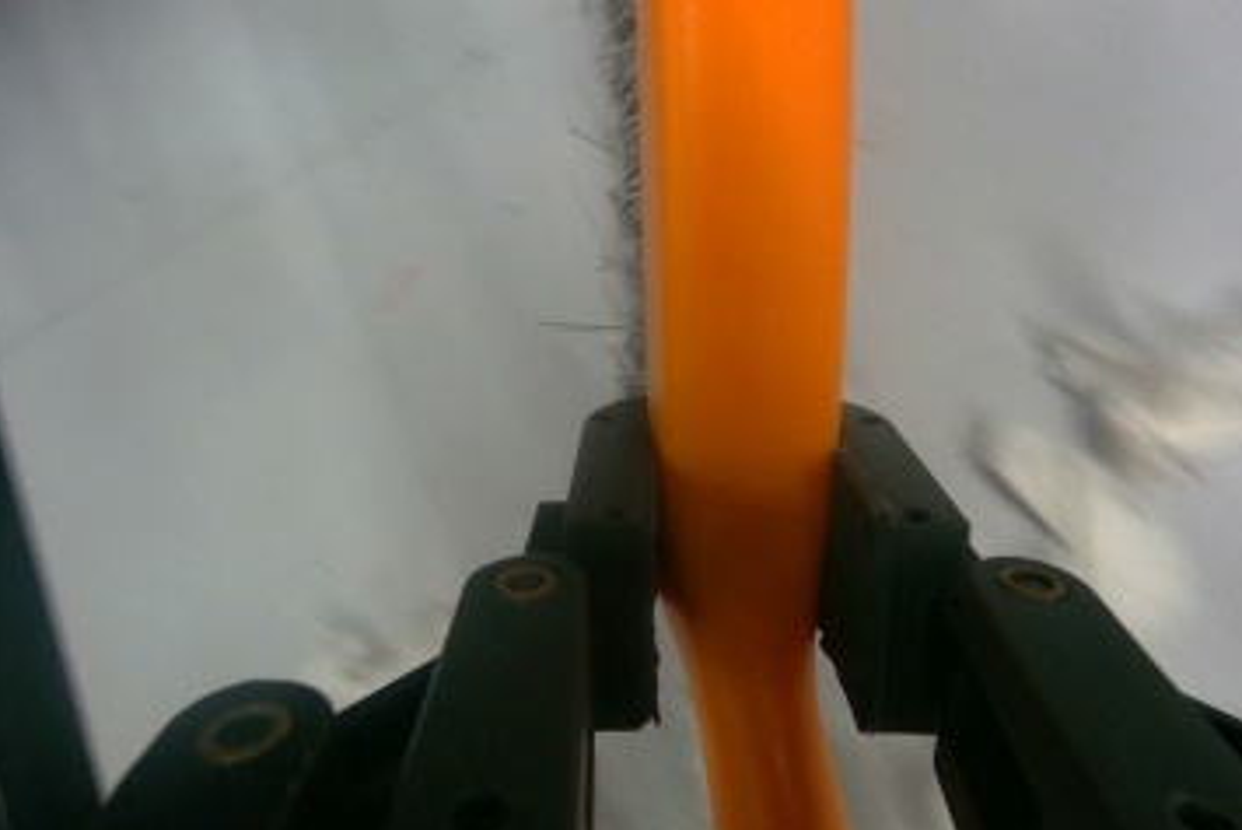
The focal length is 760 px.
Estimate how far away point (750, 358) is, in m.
0.085
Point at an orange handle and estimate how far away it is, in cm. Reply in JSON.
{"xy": [743, 61], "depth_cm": 7.9}
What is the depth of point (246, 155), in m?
0.186
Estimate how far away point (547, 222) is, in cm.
16.7
